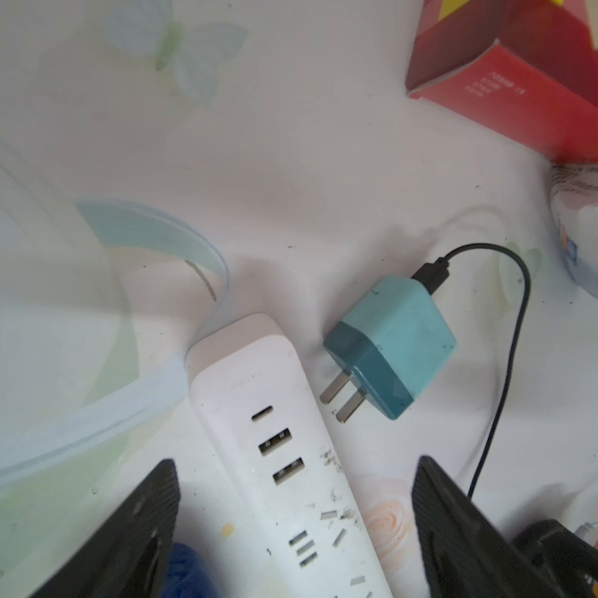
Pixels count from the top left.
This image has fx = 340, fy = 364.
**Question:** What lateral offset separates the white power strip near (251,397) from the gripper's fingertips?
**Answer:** Roughly 1.7cm left for the white power strip.

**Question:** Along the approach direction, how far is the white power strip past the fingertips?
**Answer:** Estimated 2.8cm.

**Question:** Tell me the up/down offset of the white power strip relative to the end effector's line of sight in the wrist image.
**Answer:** A correction of 0.2cm up.

